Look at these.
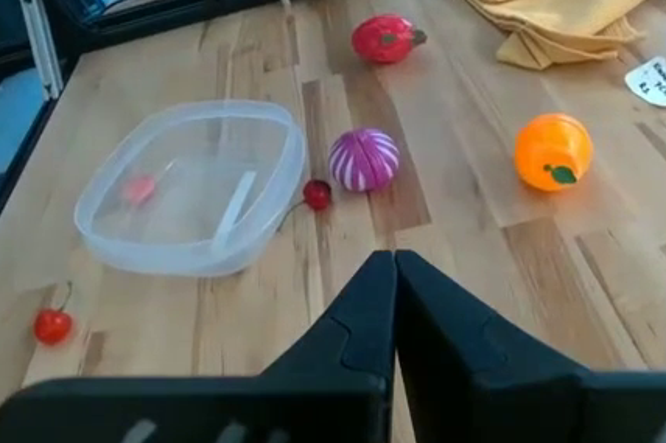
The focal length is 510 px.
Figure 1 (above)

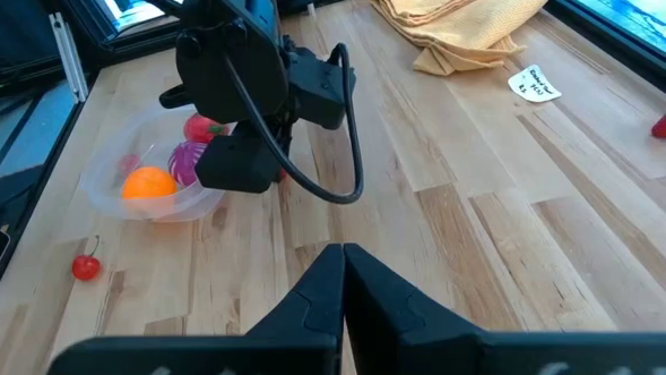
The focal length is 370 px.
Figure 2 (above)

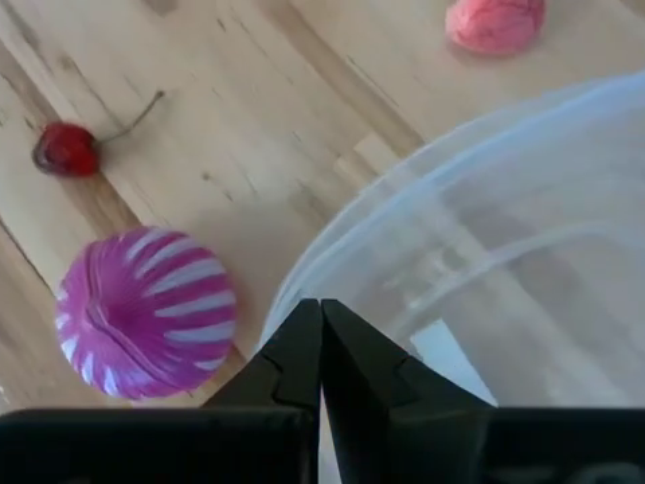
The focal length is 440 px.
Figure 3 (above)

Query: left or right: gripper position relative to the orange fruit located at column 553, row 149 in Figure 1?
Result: left
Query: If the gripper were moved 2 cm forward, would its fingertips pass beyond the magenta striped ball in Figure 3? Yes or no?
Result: yes
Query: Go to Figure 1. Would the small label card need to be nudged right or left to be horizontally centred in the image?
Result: left
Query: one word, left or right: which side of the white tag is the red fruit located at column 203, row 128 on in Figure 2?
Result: left
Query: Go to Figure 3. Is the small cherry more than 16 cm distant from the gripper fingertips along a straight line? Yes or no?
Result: no
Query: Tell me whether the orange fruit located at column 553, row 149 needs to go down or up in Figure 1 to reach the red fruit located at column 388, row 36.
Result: up
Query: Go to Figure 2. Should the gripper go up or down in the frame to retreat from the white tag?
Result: down
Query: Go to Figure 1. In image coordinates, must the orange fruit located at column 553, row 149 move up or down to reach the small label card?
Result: up
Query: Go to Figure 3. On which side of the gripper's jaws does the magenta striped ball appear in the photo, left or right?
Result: left
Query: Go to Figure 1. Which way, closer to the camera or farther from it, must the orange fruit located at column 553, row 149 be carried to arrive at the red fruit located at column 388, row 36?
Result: farther
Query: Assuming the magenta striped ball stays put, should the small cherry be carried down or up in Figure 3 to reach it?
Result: down
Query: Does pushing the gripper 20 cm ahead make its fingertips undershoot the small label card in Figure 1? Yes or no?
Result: yes
